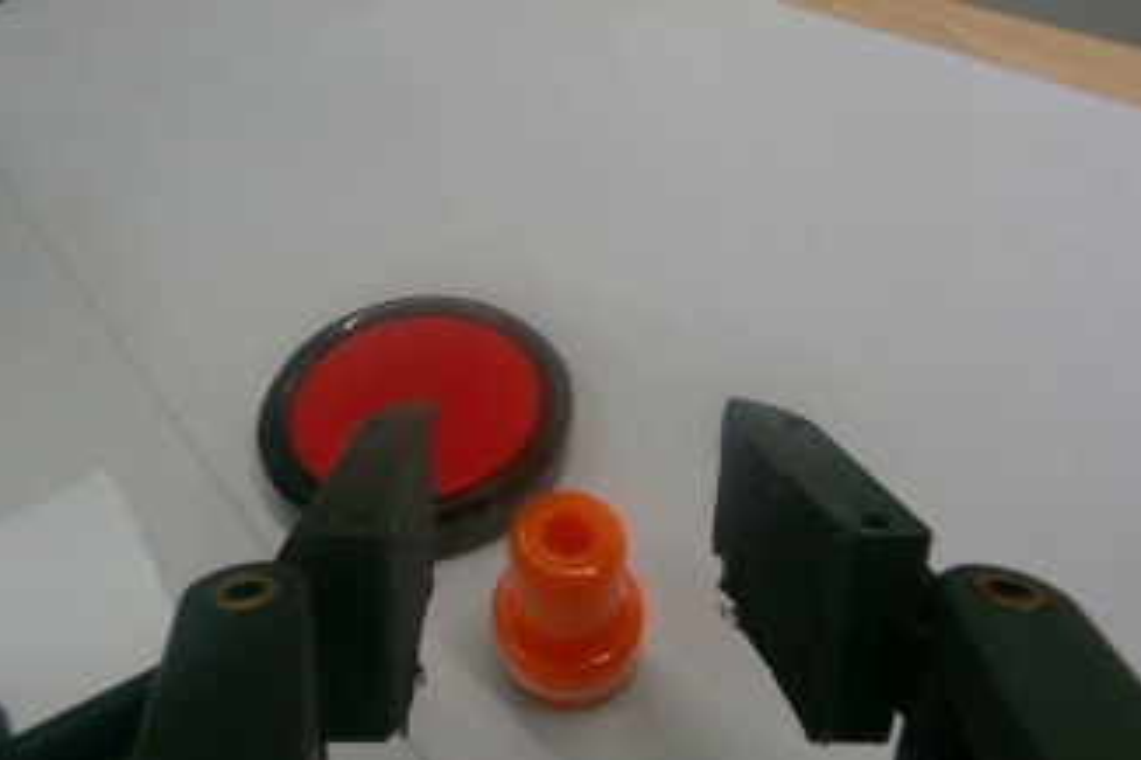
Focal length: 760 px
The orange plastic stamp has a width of 1.0 inches.
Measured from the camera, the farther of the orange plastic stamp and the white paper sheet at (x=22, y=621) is the white paper sheet.
